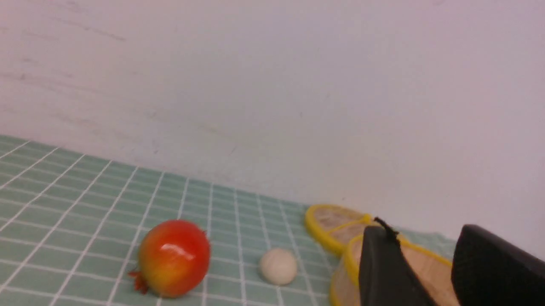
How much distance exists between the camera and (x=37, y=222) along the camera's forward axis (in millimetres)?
460

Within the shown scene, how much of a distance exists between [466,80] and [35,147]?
2.645 feet

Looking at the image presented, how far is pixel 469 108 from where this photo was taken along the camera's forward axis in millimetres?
785

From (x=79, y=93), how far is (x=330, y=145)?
1.539ft

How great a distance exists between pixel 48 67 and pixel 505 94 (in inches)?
33.83

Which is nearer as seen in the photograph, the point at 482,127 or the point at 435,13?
the point at 435,13

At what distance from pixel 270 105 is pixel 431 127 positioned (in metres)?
0.337

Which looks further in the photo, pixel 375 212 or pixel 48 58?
pixel 375 212

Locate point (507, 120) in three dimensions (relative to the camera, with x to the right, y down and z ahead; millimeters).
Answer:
(488, -79, 809)

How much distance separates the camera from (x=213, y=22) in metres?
0.656

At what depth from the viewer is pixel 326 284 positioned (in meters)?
0.536

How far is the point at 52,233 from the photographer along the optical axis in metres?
0.449

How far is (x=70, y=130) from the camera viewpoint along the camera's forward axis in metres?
0.689

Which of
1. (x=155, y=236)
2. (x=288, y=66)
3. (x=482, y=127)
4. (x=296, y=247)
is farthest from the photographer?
(x=482, y=127)

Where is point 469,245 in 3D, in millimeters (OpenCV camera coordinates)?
(55, 25, 110)

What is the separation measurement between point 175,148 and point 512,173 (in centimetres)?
73.2

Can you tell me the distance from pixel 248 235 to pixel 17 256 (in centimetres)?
30.3

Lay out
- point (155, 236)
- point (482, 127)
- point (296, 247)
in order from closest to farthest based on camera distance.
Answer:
point (155, 236) < point (296, 247) < point (482, 127)

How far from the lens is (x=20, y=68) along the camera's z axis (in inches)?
25.29

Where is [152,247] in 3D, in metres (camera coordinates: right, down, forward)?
(-0.124, 0.092, 0.392)

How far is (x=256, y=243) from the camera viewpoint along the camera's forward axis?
581 mm

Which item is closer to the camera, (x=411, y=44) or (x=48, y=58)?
(x=48, y=58)

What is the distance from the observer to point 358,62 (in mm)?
716
